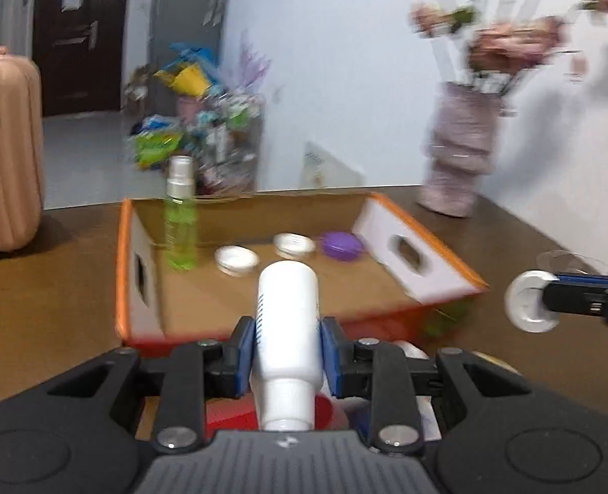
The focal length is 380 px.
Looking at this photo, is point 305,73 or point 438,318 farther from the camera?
point 305,73

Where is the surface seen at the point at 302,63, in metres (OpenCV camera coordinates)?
(-0.002, -0.831, 1.584)

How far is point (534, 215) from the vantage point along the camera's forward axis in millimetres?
722

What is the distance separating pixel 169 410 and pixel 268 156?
201.8 cm

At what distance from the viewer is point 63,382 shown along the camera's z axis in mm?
71

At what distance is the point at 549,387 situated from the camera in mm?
326

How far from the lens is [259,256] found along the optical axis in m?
0.47

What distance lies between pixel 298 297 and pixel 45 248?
0.41m

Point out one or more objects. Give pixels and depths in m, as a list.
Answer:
- white bottle (287, 324): 0.135 m
- purple lid (342, 245): 0.485 m
- orange-rimmed cardboard box (417, 269): 0.441 m
- green spray bottle (180, 223): 0.388 m

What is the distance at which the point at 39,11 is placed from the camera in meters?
2.91

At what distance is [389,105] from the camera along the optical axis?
1.13 meters

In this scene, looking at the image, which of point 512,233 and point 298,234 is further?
point 512,233

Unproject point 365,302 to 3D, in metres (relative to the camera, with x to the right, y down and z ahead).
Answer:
(0.069, 0.062, 0.419)

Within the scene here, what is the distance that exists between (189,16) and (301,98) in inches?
62.58

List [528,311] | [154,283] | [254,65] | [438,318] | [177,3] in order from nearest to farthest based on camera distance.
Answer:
[528,311] < [438,318] < [154,283] < [254,65] < [177,3]

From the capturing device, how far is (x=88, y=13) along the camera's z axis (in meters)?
3.24

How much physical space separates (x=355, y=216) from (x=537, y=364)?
0.31 metres

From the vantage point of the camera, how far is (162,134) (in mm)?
2547
